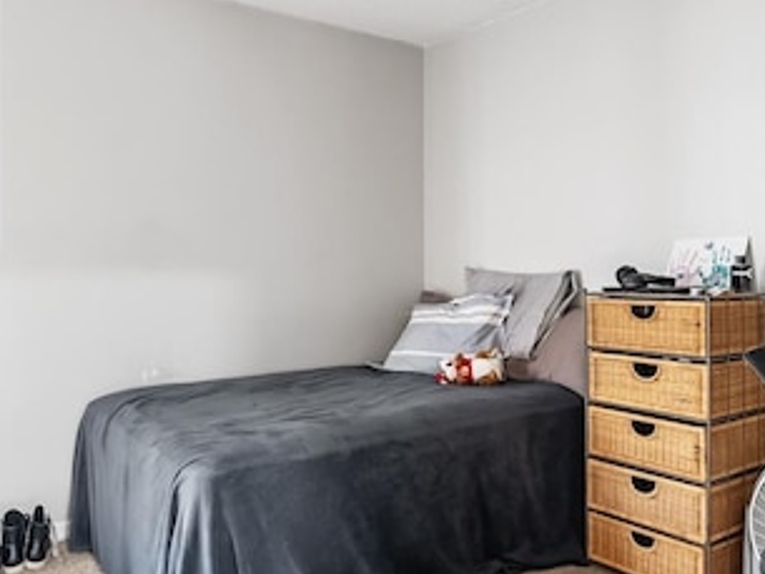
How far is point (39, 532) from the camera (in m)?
2.812
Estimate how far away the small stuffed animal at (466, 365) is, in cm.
307.4
